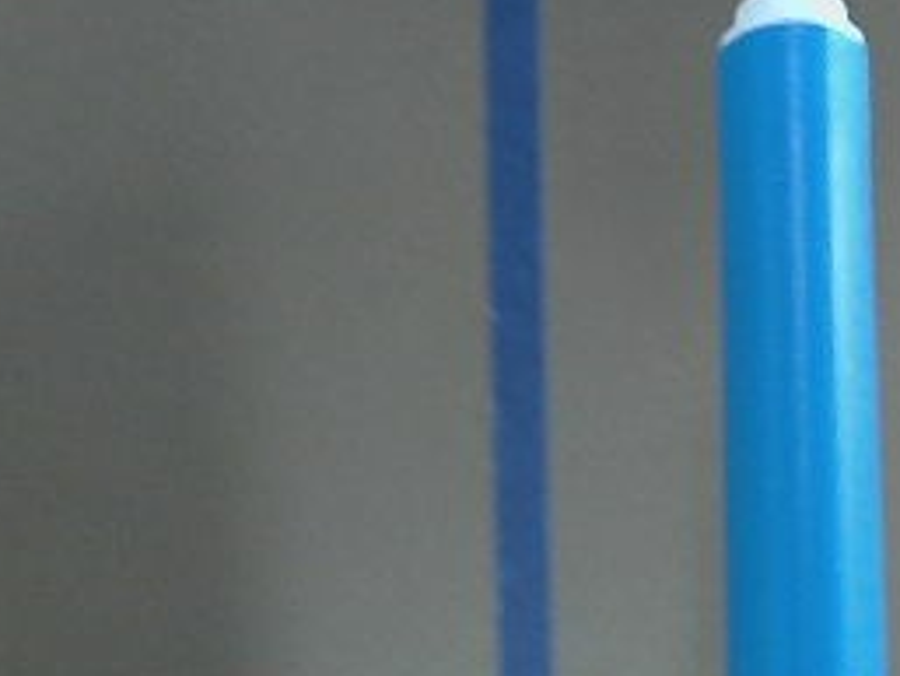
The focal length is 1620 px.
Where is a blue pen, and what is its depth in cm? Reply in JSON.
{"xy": [807, 509], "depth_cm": 13.9}
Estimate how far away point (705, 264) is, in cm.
30.2
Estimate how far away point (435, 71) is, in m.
0.292
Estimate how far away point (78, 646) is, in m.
0.294
